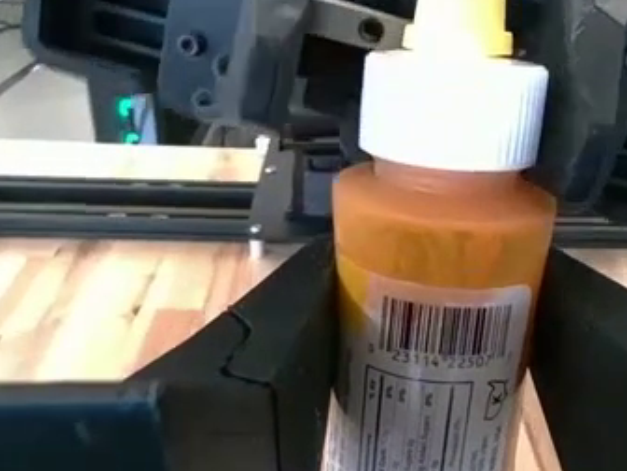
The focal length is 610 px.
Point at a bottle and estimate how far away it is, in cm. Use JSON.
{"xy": [445, 223], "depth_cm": 8.1}
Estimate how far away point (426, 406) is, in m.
0.09
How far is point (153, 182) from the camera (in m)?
0.58
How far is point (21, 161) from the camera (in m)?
0.61
